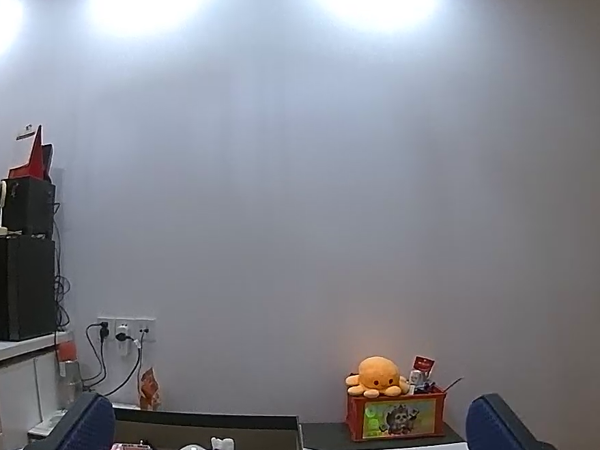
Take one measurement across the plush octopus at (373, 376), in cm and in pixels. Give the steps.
True size ≈ 18.6 cm
Edges: (346, 379), (400, 375)
Size in the image = √((400 - 346)² + (379 - 375)²) = 54 px
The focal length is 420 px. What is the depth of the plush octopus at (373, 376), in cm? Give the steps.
Distance from the camera = focal length · true size / size in the image = 420 · 18.6 / 54 = 144.7 cm
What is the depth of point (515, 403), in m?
1.543
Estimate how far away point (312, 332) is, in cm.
154.4
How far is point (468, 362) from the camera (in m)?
1.546
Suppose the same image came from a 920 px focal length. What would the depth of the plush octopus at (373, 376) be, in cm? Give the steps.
Distance from the camera = focal length · true size / size in the image = 920 · 18.6 / 54 = 316.9 cm
